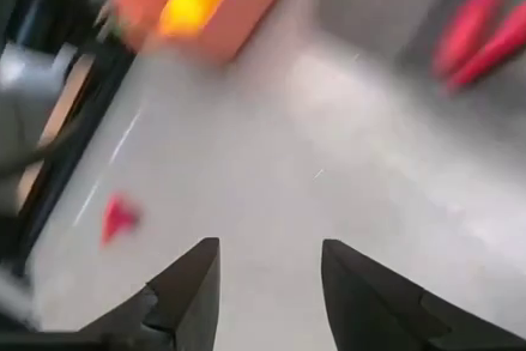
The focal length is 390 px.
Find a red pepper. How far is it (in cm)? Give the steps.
Location: (460, 43)
Edge pixels: (458, 10), (486, 29)
Size in the image = sqrt((486 - 458)^2 + (29 - 10)^2) = 34 px
True size: about 1.7 cm
Distance from the camera = focal length * true size / size in the image = 390 * 1.7 / 34 = 19.5 cm
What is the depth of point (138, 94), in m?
0.473
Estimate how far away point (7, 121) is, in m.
3.776
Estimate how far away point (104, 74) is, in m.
0.519
